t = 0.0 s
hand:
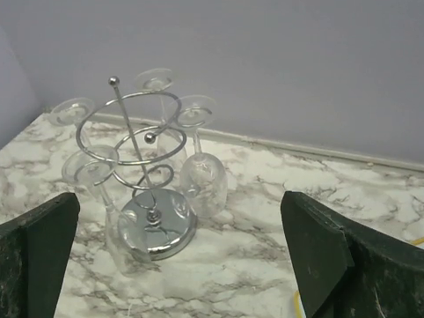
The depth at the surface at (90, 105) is 507 millimeters.
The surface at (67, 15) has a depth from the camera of 740 millimeters.
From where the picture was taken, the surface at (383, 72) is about 590 millimeters away.
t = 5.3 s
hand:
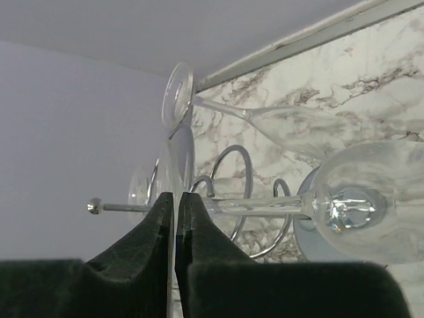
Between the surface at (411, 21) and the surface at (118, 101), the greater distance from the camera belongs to the surface at (118, 101).
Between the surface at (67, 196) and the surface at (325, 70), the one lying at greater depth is the surface at (67, 196).
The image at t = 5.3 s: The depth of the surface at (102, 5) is 545 millimeters.
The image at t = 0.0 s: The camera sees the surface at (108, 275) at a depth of 564 millimeters.
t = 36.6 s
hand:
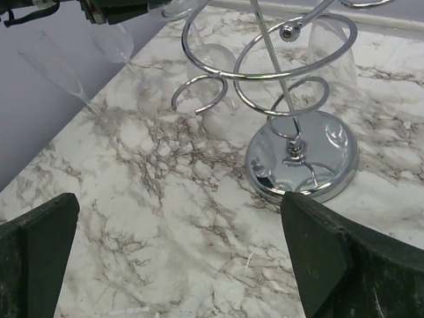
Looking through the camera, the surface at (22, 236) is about 97 millimeters away.
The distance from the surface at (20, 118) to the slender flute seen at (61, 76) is 210 millimeters.
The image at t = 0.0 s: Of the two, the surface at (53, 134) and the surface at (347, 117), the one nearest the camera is the surface at (347, 117).
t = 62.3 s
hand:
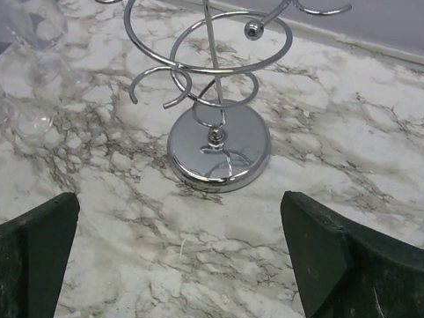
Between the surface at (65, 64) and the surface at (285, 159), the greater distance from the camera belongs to the surface at (65, 64).
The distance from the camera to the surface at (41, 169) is 515 millimeters.
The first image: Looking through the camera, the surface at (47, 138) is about 861 millimeters away.
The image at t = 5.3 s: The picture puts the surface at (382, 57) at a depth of 420 millimeters.
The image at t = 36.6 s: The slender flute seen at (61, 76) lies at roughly 583 millimeters from the camera.
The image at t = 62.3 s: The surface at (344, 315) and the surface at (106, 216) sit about 414 millimeters from each other.
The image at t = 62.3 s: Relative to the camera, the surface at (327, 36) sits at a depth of 589 millimeters.
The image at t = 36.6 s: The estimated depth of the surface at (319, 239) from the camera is 108 millimeters.
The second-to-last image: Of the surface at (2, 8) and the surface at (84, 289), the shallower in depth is the surface at (2, 8).
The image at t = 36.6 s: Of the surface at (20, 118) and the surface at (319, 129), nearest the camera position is the surface at (319, 129).
